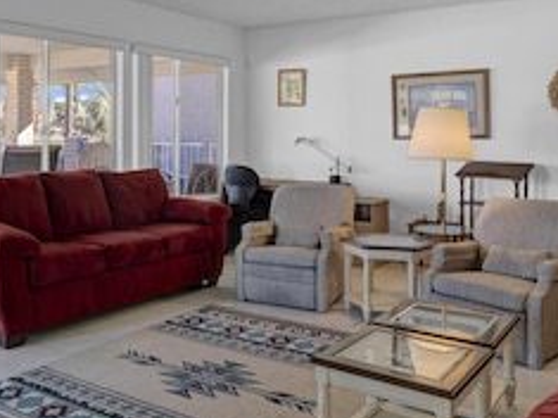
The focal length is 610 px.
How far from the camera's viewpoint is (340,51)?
653cm

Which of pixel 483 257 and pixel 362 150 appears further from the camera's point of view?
pixel 362 150

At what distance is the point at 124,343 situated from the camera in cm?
372

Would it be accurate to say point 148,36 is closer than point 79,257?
No

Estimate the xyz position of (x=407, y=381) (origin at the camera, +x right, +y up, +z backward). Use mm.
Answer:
(427, -579, -2187)

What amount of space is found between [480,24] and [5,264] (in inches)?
182

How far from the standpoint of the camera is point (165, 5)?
18.8ft

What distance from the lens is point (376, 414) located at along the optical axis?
2722mm

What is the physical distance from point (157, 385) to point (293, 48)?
4.66 m

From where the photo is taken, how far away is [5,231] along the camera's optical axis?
3.61 m

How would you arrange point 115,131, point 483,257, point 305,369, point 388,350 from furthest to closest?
1. point 115,131
2. point 483,257
3. point 305,369
4. point 388,350

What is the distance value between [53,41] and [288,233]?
8.15ft

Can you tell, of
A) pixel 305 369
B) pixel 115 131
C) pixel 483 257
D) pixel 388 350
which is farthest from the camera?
pixel 115 131

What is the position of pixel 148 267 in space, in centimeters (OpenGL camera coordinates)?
(-98, -42, -452)

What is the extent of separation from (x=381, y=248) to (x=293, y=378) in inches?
50.9

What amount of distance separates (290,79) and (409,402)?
5.15 metres

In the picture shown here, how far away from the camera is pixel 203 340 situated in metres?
3.76

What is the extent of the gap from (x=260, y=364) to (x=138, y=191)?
225cm

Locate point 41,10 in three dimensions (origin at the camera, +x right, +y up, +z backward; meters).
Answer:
(-1.90, 1.58, -4.66)

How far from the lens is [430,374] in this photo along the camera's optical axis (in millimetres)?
2262

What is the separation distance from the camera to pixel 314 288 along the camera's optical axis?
442 cm

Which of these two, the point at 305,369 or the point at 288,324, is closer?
the point at 305,369

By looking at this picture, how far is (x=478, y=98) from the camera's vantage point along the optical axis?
19.1ft
